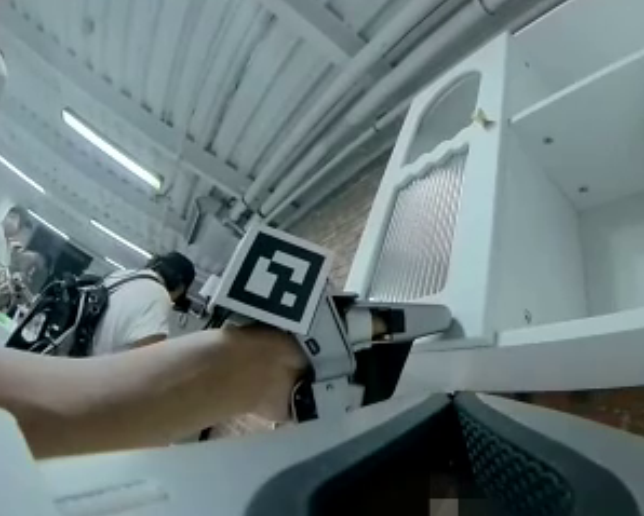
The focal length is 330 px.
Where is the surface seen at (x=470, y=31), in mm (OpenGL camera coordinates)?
(502, 897, -1014)

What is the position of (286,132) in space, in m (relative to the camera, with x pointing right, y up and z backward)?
(-0.307, 0.940, -2.521)

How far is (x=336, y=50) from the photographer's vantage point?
5.061 feet

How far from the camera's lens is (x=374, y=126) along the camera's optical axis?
162.5 cm

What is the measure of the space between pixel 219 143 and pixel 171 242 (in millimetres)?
2508

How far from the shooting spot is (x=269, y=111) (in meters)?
2.395

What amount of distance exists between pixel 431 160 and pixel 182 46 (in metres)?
2.402

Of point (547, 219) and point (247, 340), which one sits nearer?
point (247, 340)

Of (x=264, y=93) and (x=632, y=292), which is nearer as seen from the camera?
(x=632, y=292)

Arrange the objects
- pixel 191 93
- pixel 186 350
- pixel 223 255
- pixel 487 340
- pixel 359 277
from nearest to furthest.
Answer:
pixel 186 350 → pixel 487 340 → pixel 359 277 → pixel 191 93 → pixel 223 255

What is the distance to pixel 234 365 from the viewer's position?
223 millimetres

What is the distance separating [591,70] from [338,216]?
1525 mm

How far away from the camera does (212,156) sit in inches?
123.56

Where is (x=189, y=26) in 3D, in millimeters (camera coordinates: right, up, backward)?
(-986, 1450, -1985)

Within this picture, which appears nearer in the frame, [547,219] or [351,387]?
[351,387]

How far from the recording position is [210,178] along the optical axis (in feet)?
10.241

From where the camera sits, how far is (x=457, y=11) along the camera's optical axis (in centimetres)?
101.2

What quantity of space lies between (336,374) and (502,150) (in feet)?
1.077

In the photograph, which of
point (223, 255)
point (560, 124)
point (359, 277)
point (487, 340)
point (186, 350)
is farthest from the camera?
point (223, 255)

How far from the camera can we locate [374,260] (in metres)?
0.531

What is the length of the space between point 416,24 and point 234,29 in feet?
4.254

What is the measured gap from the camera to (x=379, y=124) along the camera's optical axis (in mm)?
1600

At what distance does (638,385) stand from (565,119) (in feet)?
1.311
